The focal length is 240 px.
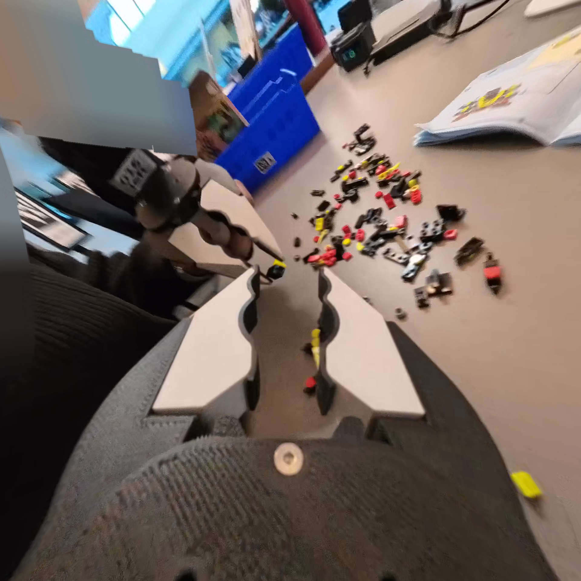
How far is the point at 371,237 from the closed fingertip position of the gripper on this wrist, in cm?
12.9

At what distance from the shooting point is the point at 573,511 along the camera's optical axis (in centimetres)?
9.8

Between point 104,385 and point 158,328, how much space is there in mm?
91

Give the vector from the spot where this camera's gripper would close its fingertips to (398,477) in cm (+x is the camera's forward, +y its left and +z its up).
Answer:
(-10.5, -2.1, -5.1)

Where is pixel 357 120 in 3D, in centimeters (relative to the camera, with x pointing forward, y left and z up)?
(41.9, -11.6, 29.1)

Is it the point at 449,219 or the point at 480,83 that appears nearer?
the point at 449,219

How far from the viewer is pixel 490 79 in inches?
9.65

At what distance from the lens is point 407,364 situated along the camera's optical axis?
2.95 inches

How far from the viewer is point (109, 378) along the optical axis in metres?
0.217

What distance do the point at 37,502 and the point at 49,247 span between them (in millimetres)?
845

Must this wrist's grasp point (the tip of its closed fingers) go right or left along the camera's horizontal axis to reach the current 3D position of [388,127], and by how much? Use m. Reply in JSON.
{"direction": "right", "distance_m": 0.138}

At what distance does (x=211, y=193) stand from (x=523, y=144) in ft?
0.848

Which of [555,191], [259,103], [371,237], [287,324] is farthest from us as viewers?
[259,103]

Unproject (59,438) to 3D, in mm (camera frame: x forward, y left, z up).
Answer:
(171, 162, -104)

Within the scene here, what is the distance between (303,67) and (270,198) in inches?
22.32

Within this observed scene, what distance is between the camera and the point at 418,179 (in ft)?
0.830

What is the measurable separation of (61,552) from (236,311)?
69 mm

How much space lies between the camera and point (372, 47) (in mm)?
535

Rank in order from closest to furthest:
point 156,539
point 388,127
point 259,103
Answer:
point 156,539, point 388,127, point 259,103

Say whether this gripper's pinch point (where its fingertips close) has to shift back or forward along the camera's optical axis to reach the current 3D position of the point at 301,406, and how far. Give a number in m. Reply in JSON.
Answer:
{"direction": "forward", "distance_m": 0.051}

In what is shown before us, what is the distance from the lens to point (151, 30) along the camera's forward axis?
417.2cm

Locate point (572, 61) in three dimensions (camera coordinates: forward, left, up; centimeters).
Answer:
(18.6, -21.5, 17.5)

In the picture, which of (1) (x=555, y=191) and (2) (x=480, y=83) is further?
(2) (x=480, y=83)

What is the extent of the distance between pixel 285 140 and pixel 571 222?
1.593 ft

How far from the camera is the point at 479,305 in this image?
158 mm

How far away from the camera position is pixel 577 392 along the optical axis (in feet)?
0.372

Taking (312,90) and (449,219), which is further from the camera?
(312,90)
